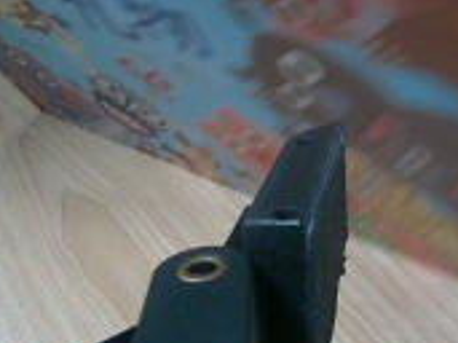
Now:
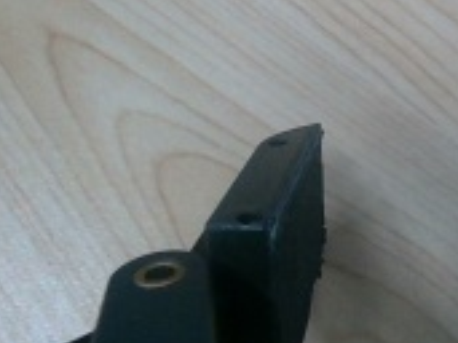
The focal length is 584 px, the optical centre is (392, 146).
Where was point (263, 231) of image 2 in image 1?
on the gripper
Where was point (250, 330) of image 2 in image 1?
on the gripper
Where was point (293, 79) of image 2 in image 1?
out of view
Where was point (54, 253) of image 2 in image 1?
out of view
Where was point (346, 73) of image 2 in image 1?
out of view
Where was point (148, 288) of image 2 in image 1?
on the gripper
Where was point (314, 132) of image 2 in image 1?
on the gripper
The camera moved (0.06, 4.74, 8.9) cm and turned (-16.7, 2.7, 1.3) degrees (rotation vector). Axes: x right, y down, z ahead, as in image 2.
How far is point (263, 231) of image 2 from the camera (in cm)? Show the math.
Same point in image 1: it moves with the camera, so can't triangulate
Estimated depth ≈ 6.7 cm
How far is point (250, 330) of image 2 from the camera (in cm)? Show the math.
Same point in image 1: it moves with the camera, so can't triangulate
Estimated depth ≈ 7.1 cm
